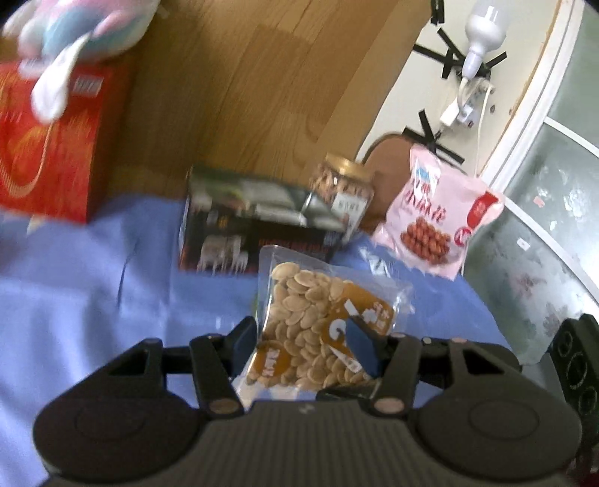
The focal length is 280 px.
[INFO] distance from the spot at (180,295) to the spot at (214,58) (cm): 32
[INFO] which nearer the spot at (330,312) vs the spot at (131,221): spot at (330,312)
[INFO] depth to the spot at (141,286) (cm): 24
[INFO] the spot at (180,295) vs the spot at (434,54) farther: spot at (434,54)
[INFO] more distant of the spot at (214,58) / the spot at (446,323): spot at (446,323)
